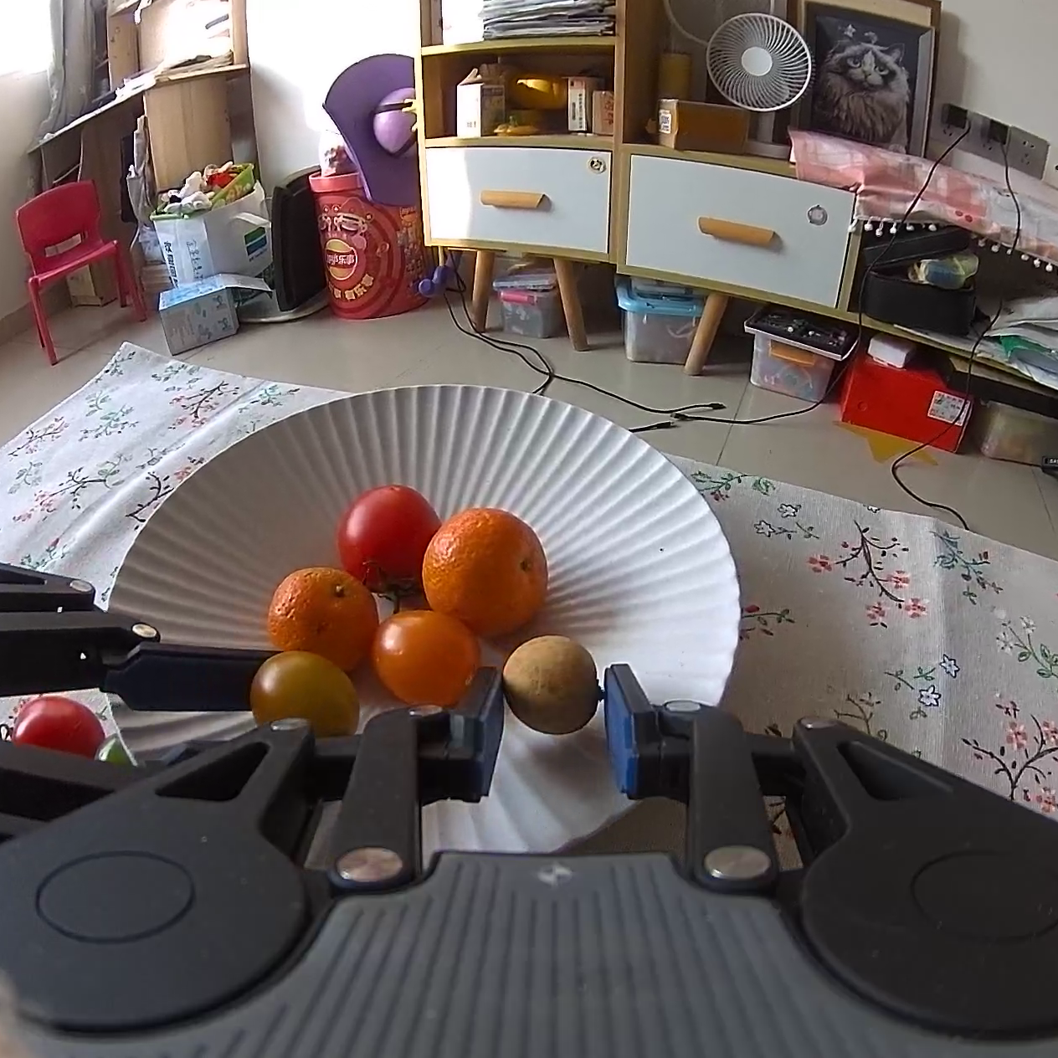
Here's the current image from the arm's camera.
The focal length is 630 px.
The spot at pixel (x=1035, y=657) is 0 mm above the tabletop.
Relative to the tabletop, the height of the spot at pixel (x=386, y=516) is 35 mm.
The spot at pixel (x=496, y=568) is 36 mm above the tabletop.
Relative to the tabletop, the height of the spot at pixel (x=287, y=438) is 38 mm.
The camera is 171 mm above the tabletop.
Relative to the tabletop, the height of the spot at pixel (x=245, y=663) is 45 mm.
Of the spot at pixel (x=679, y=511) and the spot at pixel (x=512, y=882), the spot at pixel (x=679, y=511) is lower.
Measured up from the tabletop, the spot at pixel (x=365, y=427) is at 33 mm.
